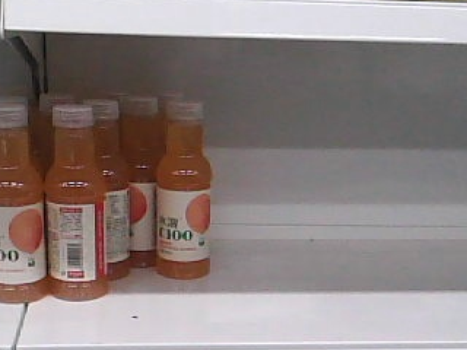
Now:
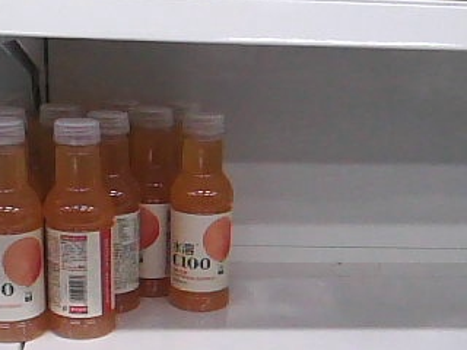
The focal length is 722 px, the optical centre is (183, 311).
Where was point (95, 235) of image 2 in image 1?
[90, 208]
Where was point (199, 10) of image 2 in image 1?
[179, 9]
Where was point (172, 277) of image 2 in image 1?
[159, 249]
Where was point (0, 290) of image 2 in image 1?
[6, 257]
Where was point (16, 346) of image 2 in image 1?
[21, 306]
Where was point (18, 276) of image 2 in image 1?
[22, 244]
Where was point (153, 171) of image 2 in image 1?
[141, 154]
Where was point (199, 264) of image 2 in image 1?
[182, 236]
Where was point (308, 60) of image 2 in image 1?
[280, 54]
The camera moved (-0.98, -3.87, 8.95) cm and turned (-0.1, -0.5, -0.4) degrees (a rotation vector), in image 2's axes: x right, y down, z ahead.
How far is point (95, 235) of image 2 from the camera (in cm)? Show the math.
In image 1: (90, 208)
Lens distortion: small
Without the rotation = (90, 208) rotated by (0.1, 0.5, 0.4) degrees = (97, 206)
Shift in y = 206 - 235 = -29 px
Pixels from centre = 206 - 311 = -105 px
Depth = (focal length · move down - pixels from centre · move ahead) / shift = (722 · (-3.87) - (-105) · 8.95) / (-29) = (-2794.14 - (-939.75)) / (-29) = -1854.39 / (-29) = 63.9 cm
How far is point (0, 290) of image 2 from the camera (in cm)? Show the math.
In image 1: (6, 257)
Lens distortion: small
Without the rotation = (6, 257) rotated by (0.1, 0.5, 0.4) degrees = (13, 255)
Shift in y = 255 - 290 = -35 px
Pixels from centre = 255 - 311 = -56 px
Depth = (focal length · move down - pixels from centre · move ahead) / shift = (722 · (-3.87) - (-56) · 8.95) / (-35) = (-2794.14 - (-501.2)) / (-35) = -2292.94 / (-35) = 65.5 cm
